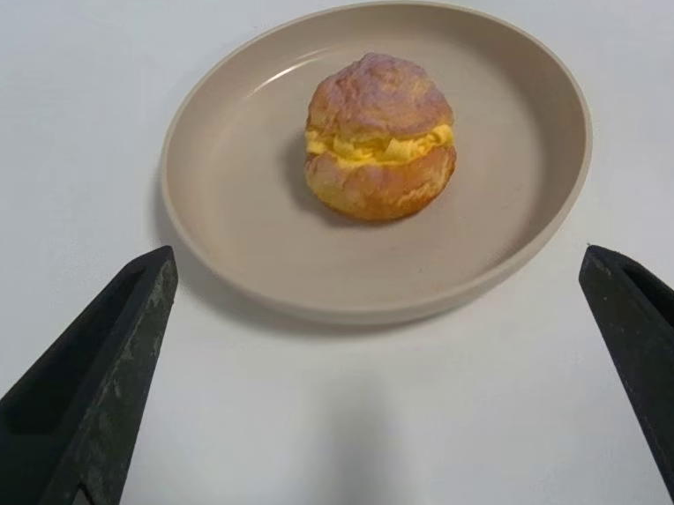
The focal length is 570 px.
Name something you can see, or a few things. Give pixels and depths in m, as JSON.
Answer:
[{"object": "plate", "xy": [244, 221], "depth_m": 0.294}]

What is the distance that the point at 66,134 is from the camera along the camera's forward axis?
36.2 cm

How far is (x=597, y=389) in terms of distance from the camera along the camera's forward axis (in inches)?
8.82

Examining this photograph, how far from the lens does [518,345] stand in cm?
23.8

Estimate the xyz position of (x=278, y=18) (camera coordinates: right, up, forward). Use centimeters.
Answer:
(-4.1, 16.4, 40.0)

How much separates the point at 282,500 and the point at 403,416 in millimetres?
58

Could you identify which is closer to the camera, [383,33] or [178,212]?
[178,212]

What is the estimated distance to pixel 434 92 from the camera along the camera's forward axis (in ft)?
0.86

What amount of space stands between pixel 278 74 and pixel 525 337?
0.699 feet

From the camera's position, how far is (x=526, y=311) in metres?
0.24

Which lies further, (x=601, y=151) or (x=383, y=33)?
(x=383, y=33)

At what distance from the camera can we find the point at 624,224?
26.7cm

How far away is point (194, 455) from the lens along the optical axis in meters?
0.23

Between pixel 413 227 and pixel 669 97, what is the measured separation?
161 millimetres

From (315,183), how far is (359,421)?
113 millimetres

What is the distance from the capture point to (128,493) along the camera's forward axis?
0.23 metres

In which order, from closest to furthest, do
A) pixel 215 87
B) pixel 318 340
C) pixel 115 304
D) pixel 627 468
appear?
pixel 115 304 < pixel 627 468 < pixel 318 340 < pixel 215 87

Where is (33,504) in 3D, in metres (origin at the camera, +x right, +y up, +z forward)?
(-0.035, -0.029, 0.063)
